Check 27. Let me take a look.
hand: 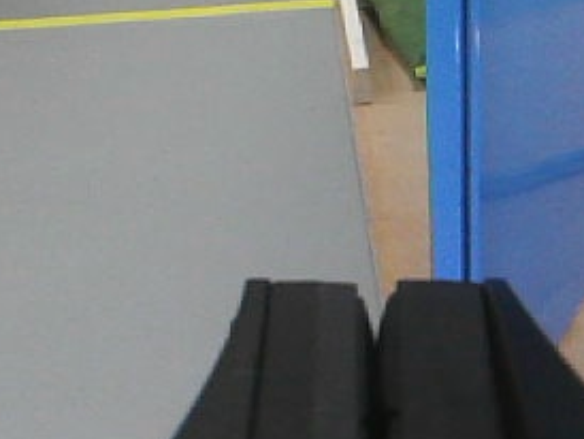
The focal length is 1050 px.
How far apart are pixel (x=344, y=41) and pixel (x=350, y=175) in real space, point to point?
approx. 0.54 m
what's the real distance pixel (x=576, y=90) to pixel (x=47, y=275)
approx. 0.87 m
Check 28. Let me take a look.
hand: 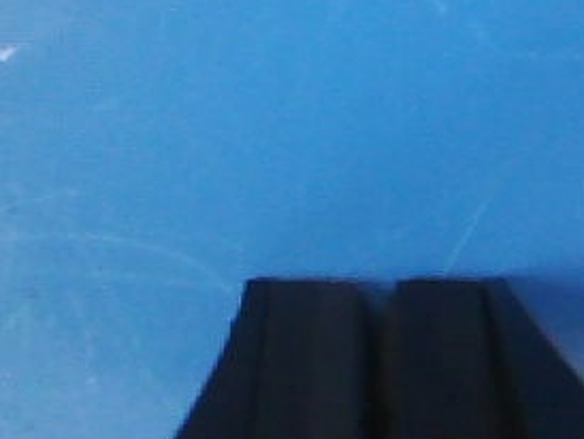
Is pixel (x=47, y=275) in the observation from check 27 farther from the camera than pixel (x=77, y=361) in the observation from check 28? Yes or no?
yes
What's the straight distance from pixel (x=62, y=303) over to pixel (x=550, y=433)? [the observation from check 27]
approx. 1.58 m
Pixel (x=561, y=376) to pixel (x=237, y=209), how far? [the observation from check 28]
approx. 0.04 m
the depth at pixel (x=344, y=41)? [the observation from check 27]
approx. 2.29 m
